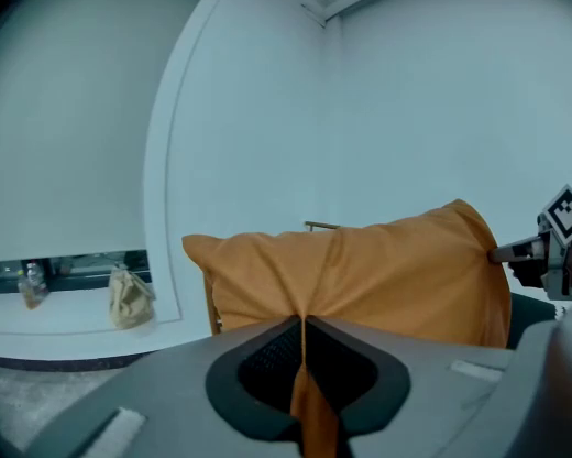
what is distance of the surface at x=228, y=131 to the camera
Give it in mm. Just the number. 775
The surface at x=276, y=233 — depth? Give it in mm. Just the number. 1023
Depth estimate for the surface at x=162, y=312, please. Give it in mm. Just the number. 694
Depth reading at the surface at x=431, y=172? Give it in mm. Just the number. 618
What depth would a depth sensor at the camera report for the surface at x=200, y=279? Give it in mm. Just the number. 805
